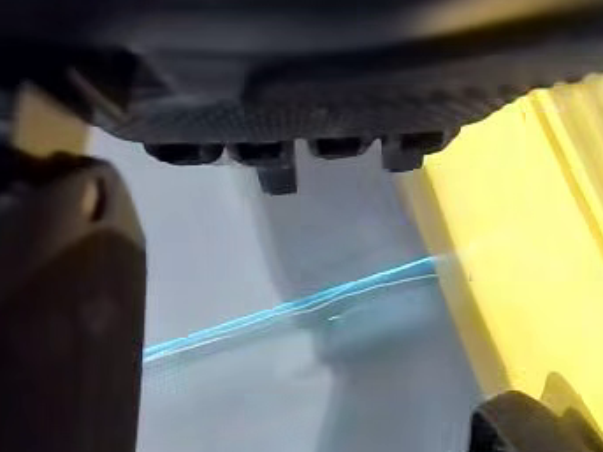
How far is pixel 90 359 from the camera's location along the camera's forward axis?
6.0 cm

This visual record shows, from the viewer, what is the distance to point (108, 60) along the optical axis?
0.058 metres

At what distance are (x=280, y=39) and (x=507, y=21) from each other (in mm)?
23

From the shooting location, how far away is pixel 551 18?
2.31 inches

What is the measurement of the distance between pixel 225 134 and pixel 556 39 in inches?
1.65

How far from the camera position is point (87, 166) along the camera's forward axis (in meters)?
0.060

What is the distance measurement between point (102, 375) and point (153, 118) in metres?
0.034

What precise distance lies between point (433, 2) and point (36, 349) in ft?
0.174

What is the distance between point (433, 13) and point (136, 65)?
3.2 centimetres

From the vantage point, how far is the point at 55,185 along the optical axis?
5.3cm

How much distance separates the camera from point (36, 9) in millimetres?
51

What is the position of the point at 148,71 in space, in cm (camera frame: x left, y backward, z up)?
(1.7, -6.0, 1.7)

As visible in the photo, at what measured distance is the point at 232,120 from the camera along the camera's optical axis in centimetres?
7.2

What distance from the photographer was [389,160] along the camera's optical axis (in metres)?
0.109

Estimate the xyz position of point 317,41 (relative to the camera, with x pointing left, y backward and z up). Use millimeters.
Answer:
(-2, -57, 19)

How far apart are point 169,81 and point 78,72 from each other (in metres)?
0.010

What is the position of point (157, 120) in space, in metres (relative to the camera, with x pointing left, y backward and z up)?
(0.019, -0.070, 0.014)

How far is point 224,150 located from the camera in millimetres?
93
